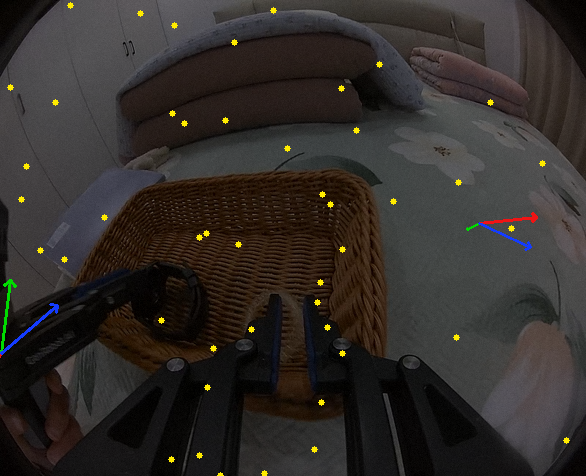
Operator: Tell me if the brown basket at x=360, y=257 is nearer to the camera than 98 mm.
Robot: Nope
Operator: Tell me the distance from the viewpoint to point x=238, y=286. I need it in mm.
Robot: 191 mm
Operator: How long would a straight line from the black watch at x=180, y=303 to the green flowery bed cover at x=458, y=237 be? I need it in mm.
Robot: 293 mm
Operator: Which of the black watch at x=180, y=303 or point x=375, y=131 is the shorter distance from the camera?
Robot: The black watch at x=180, y=303
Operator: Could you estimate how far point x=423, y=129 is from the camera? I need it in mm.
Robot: 381 mm
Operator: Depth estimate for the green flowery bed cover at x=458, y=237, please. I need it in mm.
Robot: 199 mm
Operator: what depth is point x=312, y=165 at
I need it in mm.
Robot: 320 mm
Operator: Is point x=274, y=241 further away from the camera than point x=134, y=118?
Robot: Nope
